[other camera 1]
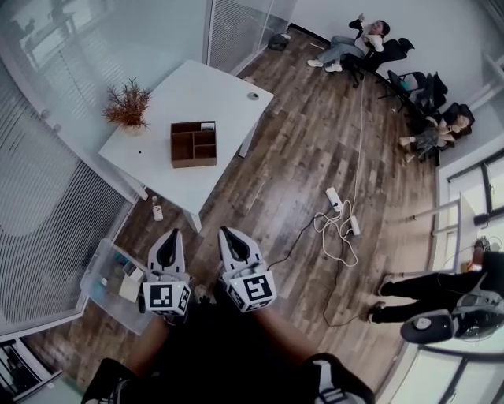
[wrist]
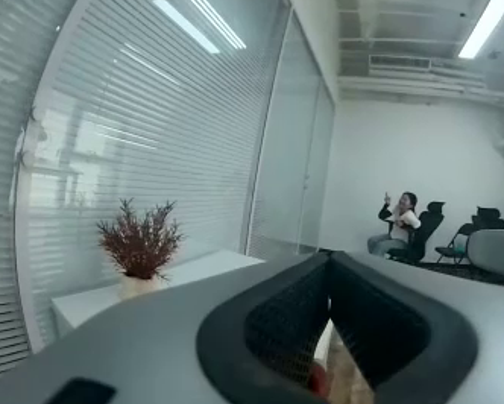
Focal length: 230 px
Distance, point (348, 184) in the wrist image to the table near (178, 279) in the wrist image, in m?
2.90

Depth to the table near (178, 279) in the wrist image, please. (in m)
0.87

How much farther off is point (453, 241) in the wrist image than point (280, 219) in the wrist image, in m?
0.68

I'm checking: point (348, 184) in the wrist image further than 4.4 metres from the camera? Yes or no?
no

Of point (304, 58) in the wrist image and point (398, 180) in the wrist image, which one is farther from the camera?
point (398, 180) in the wrist image

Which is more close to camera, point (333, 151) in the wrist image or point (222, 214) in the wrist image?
point (222, 214) in the wrist image

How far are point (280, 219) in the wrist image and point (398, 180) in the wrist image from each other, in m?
2.16

